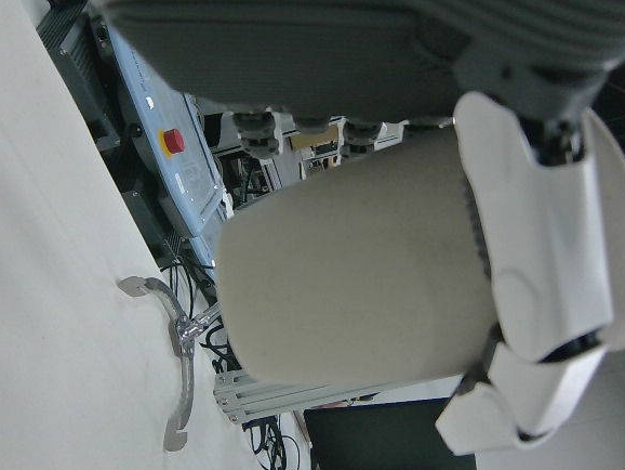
Point (3,8) and point (257,74): which one is nearer to the camera? Answer in a sentence.
When point (3,8) and point (257,74) are compared by distance to the camera, the closer is point (257,74).

I want to know how far point (390,421) is from point (209,18). Answer in a sentence.
The Euclidean distance from point (390,421) to point (209,18) measures 1034 millimetres.

What is the distance between the camera and point (490,207)? Answer in a sentence.
Looking through the camera, point (490,207) is about 81 millimetres away.

What distance is point (390,421) from the camera at? Answer in a sentence.
From the look of it, point (390,421) is 1008 millimetres from the camera.

Estimate the distance between the camera and point (38,130). Answer in a sentence.
Point (38,130) sits 383 millimetres from the camera.

What's the range from the camera to point (209,18)? Answer in a sentence.
The distance between the lens and point (209,18) is 74 millimetres.

